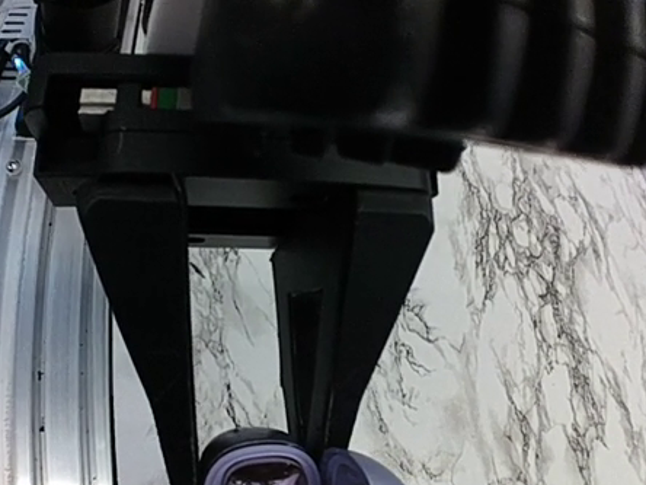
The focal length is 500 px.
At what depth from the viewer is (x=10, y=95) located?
0.319m

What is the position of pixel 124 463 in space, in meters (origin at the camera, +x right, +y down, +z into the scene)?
(-0.113, 0.125, 0.251)

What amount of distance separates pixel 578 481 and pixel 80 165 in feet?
1.487

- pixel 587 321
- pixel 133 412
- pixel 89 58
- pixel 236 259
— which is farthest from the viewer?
pixel 587 321

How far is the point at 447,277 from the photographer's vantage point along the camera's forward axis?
403 millimetres

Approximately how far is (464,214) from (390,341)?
153 mm

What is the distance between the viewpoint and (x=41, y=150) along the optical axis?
96 millimetres

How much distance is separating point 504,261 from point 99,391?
0.352 meters

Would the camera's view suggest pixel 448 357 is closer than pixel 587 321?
Yes

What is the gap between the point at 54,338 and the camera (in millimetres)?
266

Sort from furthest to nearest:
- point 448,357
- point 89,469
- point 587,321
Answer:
point 587,321 > point 448,357 > point 89,469

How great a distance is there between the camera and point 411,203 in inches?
4.14

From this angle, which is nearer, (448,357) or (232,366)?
(232,366)

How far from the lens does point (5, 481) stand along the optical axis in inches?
8.62

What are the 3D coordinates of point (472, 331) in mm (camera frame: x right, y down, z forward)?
(121, 71, 391)

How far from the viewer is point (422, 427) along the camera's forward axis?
0.337 m

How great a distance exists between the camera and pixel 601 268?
504 mm

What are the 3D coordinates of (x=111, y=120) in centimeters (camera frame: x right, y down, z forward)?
(-4.0, -2.3, 8.7)

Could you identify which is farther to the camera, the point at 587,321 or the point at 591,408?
the point at 587,321

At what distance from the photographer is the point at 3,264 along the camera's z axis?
0.270 m

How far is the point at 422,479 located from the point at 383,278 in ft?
0.891

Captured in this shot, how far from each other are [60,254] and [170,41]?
0.815 feet

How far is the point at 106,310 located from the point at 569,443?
15.40 inches
